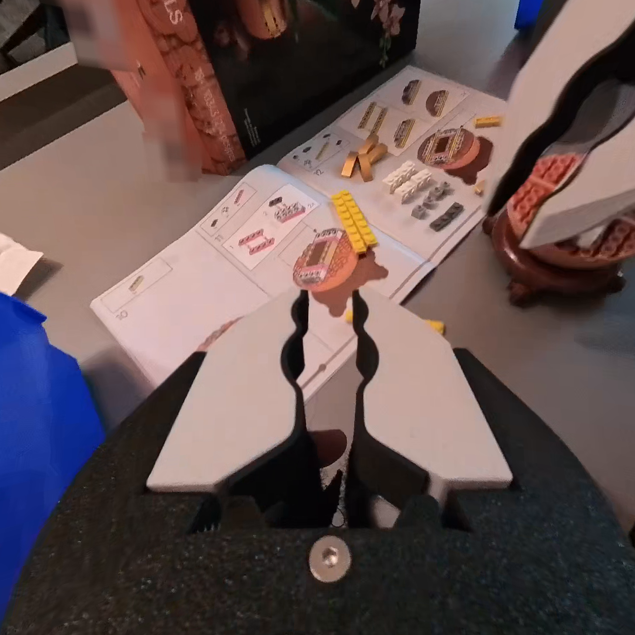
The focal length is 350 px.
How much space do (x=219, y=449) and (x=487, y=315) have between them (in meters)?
0.209

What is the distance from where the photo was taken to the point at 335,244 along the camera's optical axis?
26.5 centimetres

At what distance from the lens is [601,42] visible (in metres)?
0.114

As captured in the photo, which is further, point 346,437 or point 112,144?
point 112,144

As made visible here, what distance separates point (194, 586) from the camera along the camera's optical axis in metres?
0.048

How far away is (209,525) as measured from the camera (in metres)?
0.063

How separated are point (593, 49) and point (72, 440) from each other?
27.4cm

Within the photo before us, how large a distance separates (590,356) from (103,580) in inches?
9.94

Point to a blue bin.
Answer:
[2, 394]

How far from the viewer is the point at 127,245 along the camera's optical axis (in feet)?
0.984

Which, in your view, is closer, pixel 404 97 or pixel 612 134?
pixel 612 134

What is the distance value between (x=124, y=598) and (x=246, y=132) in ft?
1.089

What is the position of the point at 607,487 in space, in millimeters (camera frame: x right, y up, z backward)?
(150, -88, -177)

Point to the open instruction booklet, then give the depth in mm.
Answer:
(192, 272), 278 mm

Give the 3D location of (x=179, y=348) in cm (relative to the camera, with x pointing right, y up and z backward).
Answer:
(-9.6, -2.2, -24.8)

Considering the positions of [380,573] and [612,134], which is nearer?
[380,573]

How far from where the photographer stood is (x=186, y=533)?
0.057 metres

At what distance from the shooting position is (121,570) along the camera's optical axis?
0.176ft

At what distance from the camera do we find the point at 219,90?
0.272 m
